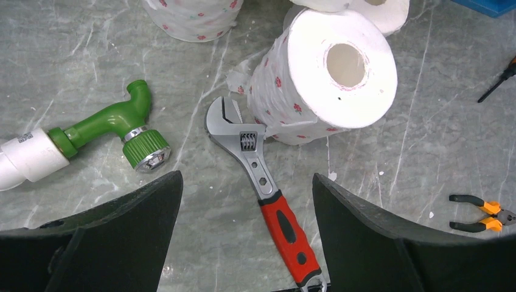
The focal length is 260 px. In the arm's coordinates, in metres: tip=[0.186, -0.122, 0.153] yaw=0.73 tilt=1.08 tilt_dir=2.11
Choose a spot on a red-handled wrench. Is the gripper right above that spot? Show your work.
Red-handled wrench: pixel (237, 136)
Spot straight below the gripper: (204, 183)
Offset right in the image: about 0.031 m
Offset up in the image: about 0.051 m
Image right, in the arm's axes = (cos(yaw), sin(yaw)) = (cos(0.73), sin(0.73)) = (0.745, 0.667)
Image up, in the arm's axes = (-sin(yaw), cos(yaw)) = (-0.667, 0.745)
Move = offset right * image right + offset up * image up = 0.031 * (0.745, 0.667) + 0.051 * (-0.667, 0.745) = (-0.011, 0.059) m
Goal = tip + move = (0.186, -0.122) + (-0.011, 0.059) = (0.175, -0.063) m
Distance to move = sqrt((-0.011)^2 + 0.059^2) = 0.060 m
Lined up (within 0.02 m)? 0.060 >= 0.02, so no
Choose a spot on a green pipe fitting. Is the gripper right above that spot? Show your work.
Green pipe fitting: pixel (120, 118)
Spot straight below the gripper: (204, 183)
Offset right in the image: about -0.085 m
Offset up in the image: about 0.057 m
Image right, in the arm's axes = (cos(yaw), sin(yaw)) = (cos(0.73), sin(0.73)) = (0.745, 0.667)
Image up, in the arm's axes = (-sin(yaw), cos(yaw)) = (-0.667, 0.745)
Move = offset right * image right + offset up * image up = -0.085 * (0.745, 0.667) + 0.057 * (-0.667, 0.745) = (-0.101, -0.014) m
Goal = tip + move = (0.186, -0.122) + (-0.101, -0.014) = (0.085, -0.136) m
Distance to move = sqrt((-0.101)^2 + (-0.014)^2) = 0.102 m
Lined up (within 0.02 m)? 0.102 >= 0.02, so no
